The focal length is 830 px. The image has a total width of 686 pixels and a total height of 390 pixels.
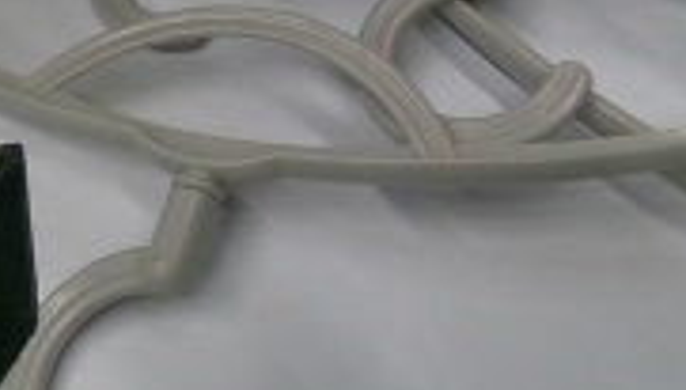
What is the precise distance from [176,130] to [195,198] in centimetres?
2.5

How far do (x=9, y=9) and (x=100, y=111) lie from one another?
0.06 meters

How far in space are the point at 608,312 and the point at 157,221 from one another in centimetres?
11.5

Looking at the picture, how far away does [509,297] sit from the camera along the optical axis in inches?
8.08

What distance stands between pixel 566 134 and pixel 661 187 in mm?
28

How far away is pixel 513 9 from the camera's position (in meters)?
0.25

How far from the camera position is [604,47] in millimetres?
244

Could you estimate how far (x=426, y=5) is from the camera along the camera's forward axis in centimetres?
23.1

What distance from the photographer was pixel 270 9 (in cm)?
24.1

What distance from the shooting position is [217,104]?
240 millimetres

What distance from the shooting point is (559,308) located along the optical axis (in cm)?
20.3

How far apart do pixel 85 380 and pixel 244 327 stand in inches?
1.54

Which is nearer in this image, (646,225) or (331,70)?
(646,225)

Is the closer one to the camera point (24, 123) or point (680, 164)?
point (680, 164)

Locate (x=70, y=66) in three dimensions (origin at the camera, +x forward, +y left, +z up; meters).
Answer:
(0.246, 0.082, 0.039)

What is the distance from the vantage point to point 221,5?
0.25 metres

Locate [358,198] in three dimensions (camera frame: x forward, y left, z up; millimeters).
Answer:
(221, -4, -1)

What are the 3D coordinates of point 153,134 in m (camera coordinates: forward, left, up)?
(0.229, 0.053, 0.017)

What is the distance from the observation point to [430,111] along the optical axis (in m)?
0.21

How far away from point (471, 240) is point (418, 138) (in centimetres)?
3.0

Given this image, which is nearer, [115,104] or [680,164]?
[680,164]
